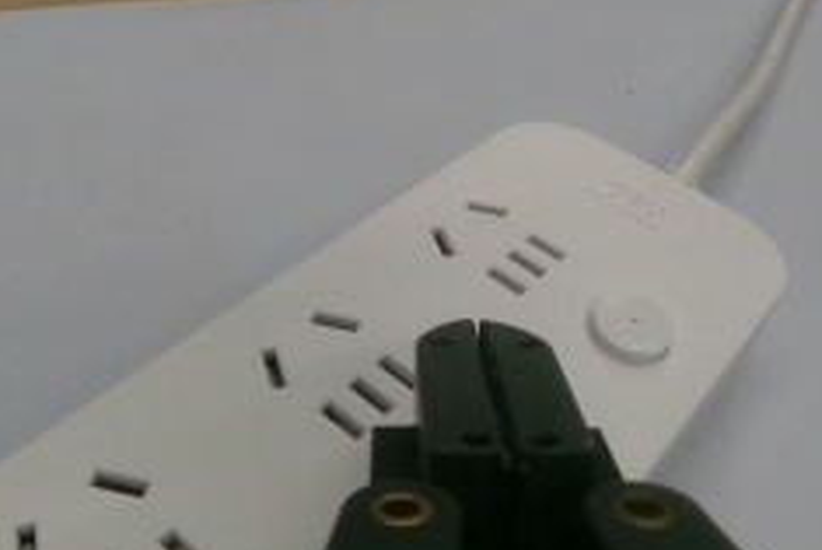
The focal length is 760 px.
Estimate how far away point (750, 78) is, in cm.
22.9
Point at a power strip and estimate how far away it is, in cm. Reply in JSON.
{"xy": [159, 509], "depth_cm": 10.0}
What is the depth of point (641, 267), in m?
0.141
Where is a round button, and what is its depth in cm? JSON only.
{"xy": [627, 320], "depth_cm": 12.9}
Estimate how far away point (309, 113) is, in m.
0.214
